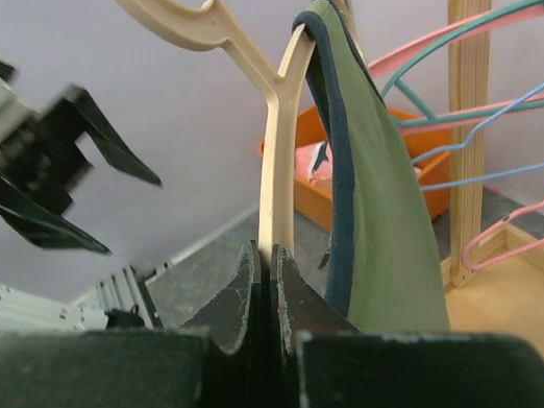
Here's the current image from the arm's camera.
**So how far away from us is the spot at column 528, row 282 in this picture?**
About 66.0 cm

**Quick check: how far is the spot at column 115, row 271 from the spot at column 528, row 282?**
About 86.4 cm

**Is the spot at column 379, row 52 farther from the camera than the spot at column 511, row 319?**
Yes

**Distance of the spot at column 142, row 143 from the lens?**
About 87.2 cm

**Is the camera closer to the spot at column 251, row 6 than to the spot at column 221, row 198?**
Yes

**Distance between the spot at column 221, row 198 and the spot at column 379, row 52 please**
About 51.9 cm

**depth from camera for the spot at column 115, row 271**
About 98.4 cm

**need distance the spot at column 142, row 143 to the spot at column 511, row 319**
About 76.0 cm

